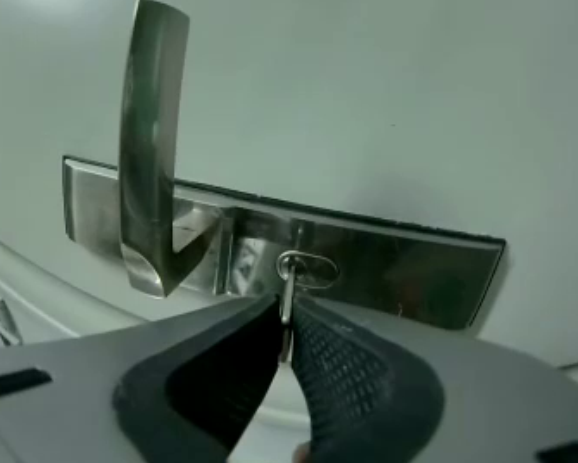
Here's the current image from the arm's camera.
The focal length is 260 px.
Question: how far away is the lock cylinder at (306, 273) from the camera in this shot
Report lengths in centimeters. A rough figure will do.
Answer: 16

Question: I need to know if pixel (392, 194) is closer than 30 cm to the camera. Write 1 for yes and 0 for no.
Answer: 1

Question: Depth estimate for pixel (188, 159), please. Report lengths in centimeters. A rough figure will do.
Answer: 15

Question: Range to pixel (358, 45) (centimeters)? A rough figure will do.
Answer: 11

Question: Which one is closer up, pixel (432, 101) or pixel (452, 270)?
Answer: pixel (432, 101)

